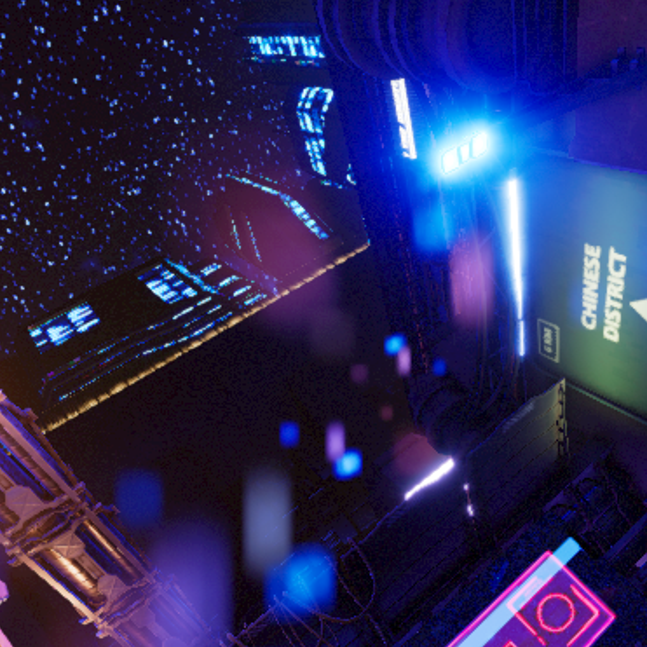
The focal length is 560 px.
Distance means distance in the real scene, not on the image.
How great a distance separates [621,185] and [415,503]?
30.3 ft

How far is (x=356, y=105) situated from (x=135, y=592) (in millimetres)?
37333

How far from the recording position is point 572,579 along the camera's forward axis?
603 inches

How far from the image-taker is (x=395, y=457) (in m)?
53.4

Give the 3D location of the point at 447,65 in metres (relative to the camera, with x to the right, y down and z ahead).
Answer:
(2.70, -5.37, 12.46)

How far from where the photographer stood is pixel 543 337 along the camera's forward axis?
18.0m

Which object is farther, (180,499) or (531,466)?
(180,499)

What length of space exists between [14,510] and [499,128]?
1688 centimetres

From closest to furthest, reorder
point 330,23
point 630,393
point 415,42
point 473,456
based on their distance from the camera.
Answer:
1. point 415,42
2. point 473,456
3. point 630,393
4. point 330,23

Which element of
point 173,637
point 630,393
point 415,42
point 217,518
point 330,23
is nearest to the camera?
point 415,42

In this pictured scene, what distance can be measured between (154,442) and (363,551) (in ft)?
216

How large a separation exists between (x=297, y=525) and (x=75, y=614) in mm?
30394

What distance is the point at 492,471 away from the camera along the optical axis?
1560 centimetres

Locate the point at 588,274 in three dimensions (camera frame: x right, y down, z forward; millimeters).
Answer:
(7423, -1301, 15194)

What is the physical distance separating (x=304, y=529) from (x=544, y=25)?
238 ft

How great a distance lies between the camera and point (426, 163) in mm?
44985

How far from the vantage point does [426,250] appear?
4910 cm

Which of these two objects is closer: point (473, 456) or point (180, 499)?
point (473, 456)

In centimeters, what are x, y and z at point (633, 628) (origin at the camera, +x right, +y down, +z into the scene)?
(892, 875, 1425)

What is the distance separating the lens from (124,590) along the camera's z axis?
1985 centimetres

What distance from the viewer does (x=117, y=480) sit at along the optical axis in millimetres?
72671

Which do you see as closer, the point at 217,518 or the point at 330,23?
the point at 330,23

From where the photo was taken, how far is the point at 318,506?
76.9 m
